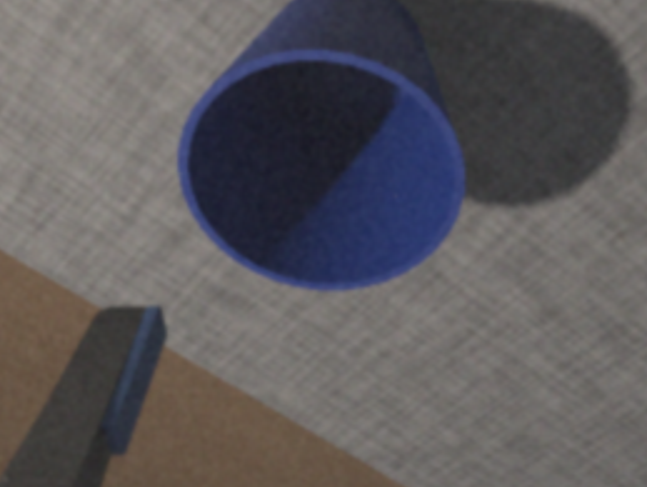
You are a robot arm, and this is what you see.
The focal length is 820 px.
Depth-wise, of the spot at pixel (580,393) and the cup near (325,146), the nearer is the cup near (325,146).
In camera coordinates, the spot at pixel (465,43) has a depth of 30.4 cm.
The camera sees the spot at pixel (628,255) at a depth of 35.6 cm.
The camera sees the spot at pixel (498,460) at a depth of 45.1 cm.
Seen from the camera, the spot at pixel (158,91) lies at a depth of 33.2 cm.
From where the picture was taken, the spot at pixel (498,128) is about 32.5 cm away.
The spot at pixel (495,260) is at a depth of 36.6 cm.
